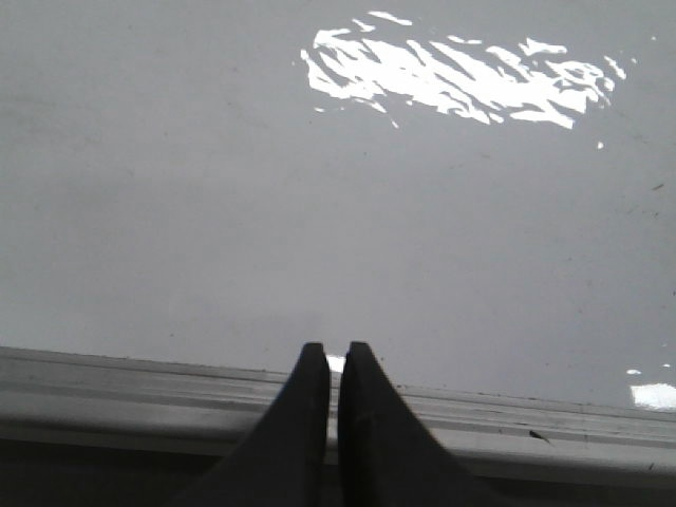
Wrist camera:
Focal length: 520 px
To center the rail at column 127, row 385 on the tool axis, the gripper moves 58 mm to the left and 20 mm down.
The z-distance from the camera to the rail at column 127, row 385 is 147 mm.
